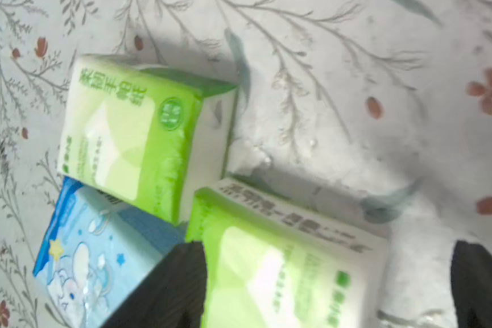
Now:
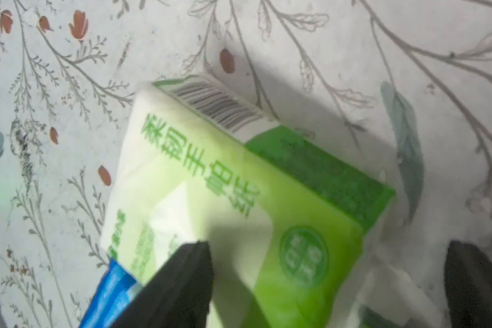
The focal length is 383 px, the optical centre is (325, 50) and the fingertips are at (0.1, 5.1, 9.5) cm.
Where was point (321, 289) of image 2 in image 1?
[182, 128]
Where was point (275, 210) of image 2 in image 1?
[155, 96]
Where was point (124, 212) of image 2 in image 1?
[70, 136]
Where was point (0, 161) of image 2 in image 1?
out of view
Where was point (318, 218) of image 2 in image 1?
[178, 91]
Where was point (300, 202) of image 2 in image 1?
[168, 87]
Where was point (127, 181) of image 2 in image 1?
[71, 115]
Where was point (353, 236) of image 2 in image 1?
[196, 95]
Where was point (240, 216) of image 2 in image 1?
[136, 107]
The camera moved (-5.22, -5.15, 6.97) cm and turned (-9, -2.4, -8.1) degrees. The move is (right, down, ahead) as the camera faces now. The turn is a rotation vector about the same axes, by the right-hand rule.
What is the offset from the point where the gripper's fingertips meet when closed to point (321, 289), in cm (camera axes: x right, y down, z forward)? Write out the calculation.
In image 1: (182, 128)
Lens distortion: small
Without the rotation = (182, 128) rotated by (9, 2.4, 8.1) degrees = (197, 47)
Disparity in y = 47 - 289 = -242 px
Pixels from centre = 47 - 50 = -3 px
Depth = (focal length * move down - pixels from centre * move ahead) / disparity = (383 * (-5.15) - (-3) * 6.97) / (-242) = (-1972.45 - (-20.91)) / (-242) = -1951.54 / (-242) = 8.1 cm
Right of the camera: about -0.1 cm
Down from the camera: about 4.7 cm
Offset = (right, down, depth) - fingertips = (-0.1, 4.7, 8.1) - (0.1, 5.1, 9.5) = (-0.2, -0.4, -1.4) cm
If I closed now, would that point be between the fingertips? yes
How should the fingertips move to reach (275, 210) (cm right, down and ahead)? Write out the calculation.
In image 1: (155, 96)
Lens distortion: small
Without the rotation = (155, 96) rotated by (9, 2.4, 8.1) degrees = (174, 13)
Disparity in y = 13 - 210 = -197 px
Pixels from centre = 13 - 50 = -37 px
Depth = (focal length * move down - pixels from centre * move ahead) / disparity = (383 * (-5.15) - (-37) * 6.97) / (-197) = (-1972.45 - (-257.89)) / (-197) = -1714.56 / (-197) = 8.7 cm
Right of the camera: about -1.1 cm
Down from the camera: about 3.4 cm
Offset = (right, down, depth) - fingertips = (-1.1, 3.4, 8.7) - (0.1, 5.1, 9.5) = (-1.2, -1.7, -0.8) cm
If I closed now, would that point be between the fingertips? no
